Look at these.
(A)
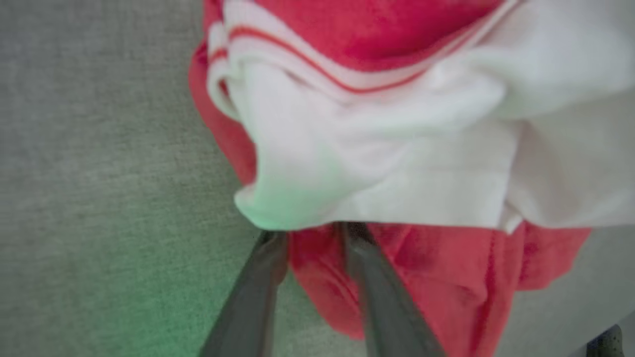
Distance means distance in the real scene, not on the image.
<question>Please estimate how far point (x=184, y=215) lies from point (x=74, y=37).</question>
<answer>Around 2.8 inches.</answer>
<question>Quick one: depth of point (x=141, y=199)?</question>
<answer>I'd estimate 3.3 inches.</answer>
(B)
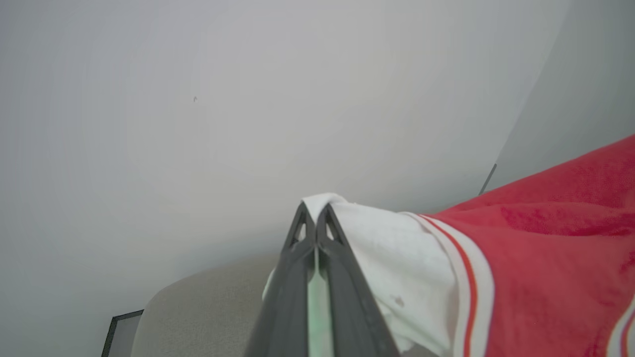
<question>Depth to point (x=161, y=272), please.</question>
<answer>25.2 inches, roughly.</answer>
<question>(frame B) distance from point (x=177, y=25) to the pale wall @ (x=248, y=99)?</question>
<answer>Roughly 5.5 inches.</answer>
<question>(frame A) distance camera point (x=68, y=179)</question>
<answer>Depth: 3.1 inches.</answer>
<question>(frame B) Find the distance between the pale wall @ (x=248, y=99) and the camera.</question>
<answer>Around 16.3 inches.</answer>
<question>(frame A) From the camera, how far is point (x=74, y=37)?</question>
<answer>The depth is 3.1 inches.</answer>
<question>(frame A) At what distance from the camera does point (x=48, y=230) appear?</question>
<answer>Roughly 3.1 inches from the viewpoint.</answer>
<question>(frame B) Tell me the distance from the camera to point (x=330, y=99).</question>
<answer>About 17.6 inches.</answer>
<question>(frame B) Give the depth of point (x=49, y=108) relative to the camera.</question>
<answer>I'd say 13.6 inches.</answer>
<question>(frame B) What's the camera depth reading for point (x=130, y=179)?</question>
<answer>I'd estimate 17.9 inches.</answer>
